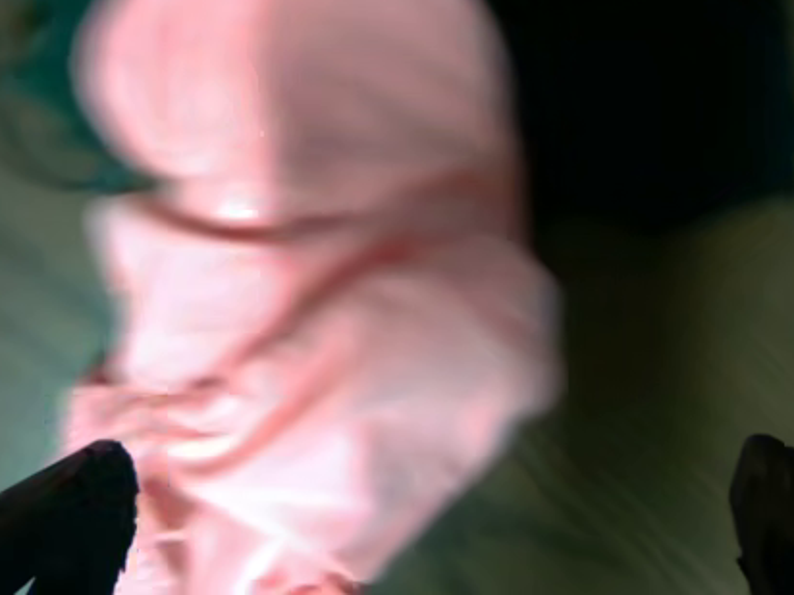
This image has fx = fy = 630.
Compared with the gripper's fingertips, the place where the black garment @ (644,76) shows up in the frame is higher.
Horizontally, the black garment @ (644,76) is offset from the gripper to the right.
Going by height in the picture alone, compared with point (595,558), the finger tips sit higher.
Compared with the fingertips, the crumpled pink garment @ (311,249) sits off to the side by 30 mm to the left.
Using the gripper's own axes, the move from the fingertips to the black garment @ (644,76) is 87 mm to the right, 27 mm up and 173 mm forward.
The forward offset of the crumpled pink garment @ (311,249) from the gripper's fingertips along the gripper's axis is 92 mm.
